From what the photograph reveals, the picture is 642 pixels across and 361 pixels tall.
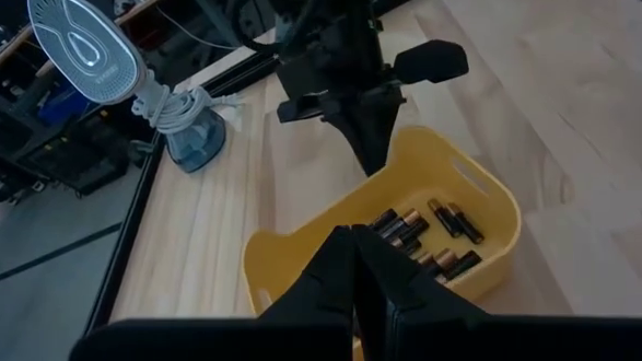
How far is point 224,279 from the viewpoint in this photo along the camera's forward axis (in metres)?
0.42

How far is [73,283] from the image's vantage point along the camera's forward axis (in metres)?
2.17

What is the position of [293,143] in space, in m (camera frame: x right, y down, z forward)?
(-0.040, -0.053, 0.512)

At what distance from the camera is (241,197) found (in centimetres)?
49.9

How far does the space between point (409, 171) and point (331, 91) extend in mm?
108

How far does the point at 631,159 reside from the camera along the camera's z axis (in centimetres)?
28.7

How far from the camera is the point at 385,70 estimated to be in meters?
0.31

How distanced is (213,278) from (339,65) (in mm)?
298

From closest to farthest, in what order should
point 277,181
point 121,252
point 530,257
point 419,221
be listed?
point 530,257 < point 419,221 < point 277,181 < point 121,252

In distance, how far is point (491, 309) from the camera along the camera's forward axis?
27.2 centimetres

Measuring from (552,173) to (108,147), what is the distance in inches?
116.59

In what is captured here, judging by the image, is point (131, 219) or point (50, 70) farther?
point (50, 70)

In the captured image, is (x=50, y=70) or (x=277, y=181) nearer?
(x=277, y=181)

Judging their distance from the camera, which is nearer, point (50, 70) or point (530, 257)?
point (530, 257)

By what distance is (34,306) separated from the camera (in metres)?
2.24

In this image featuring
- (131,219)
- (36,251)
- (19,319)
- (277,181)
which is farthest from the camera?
(36,251)

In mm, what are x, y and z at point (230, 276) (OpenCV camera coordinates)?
(-109, 115, 422)

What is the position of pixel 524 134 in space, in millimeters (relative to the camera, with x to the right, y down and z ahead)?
(197, -45, 346)

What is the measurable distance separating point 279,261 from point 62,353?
214.9cm

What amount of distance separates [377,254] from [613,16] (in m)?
0.46

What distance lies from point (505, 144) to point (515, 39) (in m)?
0.16

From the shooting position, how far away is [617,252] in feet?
0.84

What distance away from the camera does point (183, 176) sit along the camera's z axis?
0.61 m
